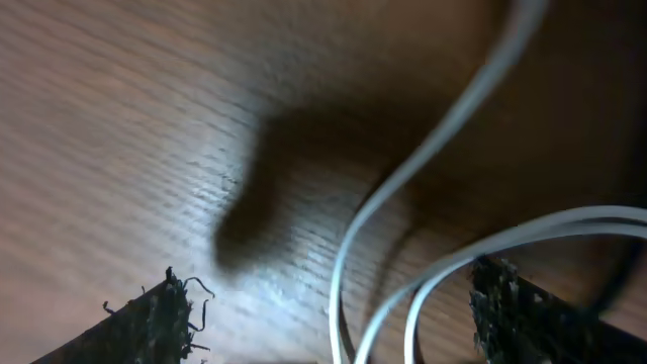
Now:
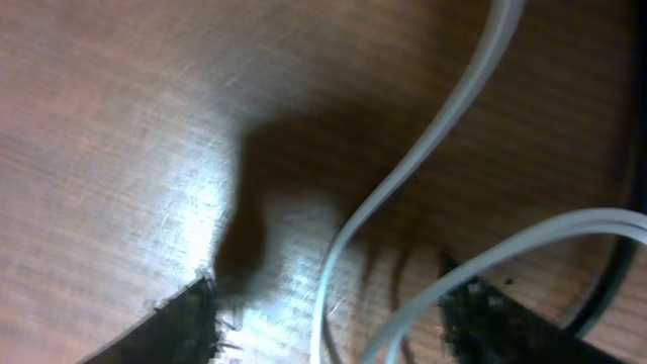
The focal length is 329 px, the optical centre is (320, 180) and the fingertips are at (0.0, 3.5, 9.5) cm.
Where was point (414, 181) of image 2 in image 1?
[429, 171]
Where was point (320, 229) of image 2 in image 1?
[338, 210]
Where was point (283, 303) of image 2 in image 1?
[298, 279]
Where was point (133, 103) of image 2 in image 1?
[175, 84]
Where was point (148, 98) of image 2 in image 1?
[188, 80]
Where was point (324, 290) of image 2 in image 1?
[338, 269]
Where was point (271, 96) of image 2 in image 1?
[300, 83]
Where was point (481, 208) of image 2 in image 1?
[492, 201]
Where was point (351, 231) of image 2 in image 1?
[366, 214]
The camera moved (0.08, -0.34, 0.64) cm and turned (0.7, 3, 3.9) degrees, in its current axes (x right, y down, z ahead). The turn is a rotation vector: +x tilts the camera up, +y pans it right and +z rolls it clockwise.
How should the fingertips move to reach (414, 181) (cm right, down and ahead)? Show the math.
Match in image 1: (429, 171)
Lens distortion: small, but the parallax is too slight for a reliable depth
Depth ≈ 8.8 cm
Right of the camera = (x - centre x) × depth / focal length = (414 - 320) × 8.8 / 329 = 2.5 cm
Down from the camera = (y - centre y) × depth / focal length = (181 - 180) × 8.8 / 329 = 0.0 cm
Offset = (right, down, depth) - fingertips = (2.5, 0.0, 8.8) - (0.0, 3.5, 9.5) = (2.5, -3.5, -0.7) cm
Between the fingers? no
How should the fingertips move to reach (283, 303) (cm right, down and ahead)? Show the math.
Match in image 1: (298, 279)
Lens distortion: small
Without the rotation = (298, 279) rotated by (-0.7, -3, -3.9) degrees = (288, 286)
Disparity in y = 286 - 303 = -17 px
Pixels from centre = 286 - 180 = 106 px
Depth = (focal length × move down - pixels from centre × move ahead) / disparity = (329 × (-0.34) - 106 × 0.64) / (-17) = (-111.86 - 67.84) / (-17) = -179.7 / (-17) = 10.6 cm
Right of the camera = (x - centre x) × depth / focal length = (283 - 320) × 10.6 / 329 = -1.2 cm
Down from the camera = (y - centre y) × depth / focal length = (303 - 180) × 10.6 / 329 = 4.0 cm
Offset = (right, down, depth) - fingertips = (-1.2, 4.0, 10.6) - (0.0, 3.5, 9.5) = (-1.2, 0.5, 1.1) cm
Between the fingers? maybe
